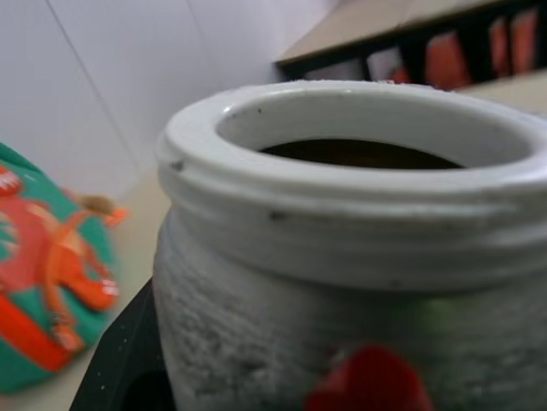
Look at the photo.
### How much farther into the scene does the teal-and-orange dinosaur backpack at <5, 259> lie than the point at <471, 272> in cm?
~24 cm

### Does the gap between the lens and the point at <442, 342> exceed 9.3 cm? Return a boolean.
False

### Please report the distance between the lens and the point at <488, 315>. Use cm.
~6 cm

### How far does the point at <471, 272> sit from the teal-and-orange dinosaur backpack at <5, 259> in cm?
~33 cm

### From the camera, how far is the point at <517, 210> in cm?
~6 cm

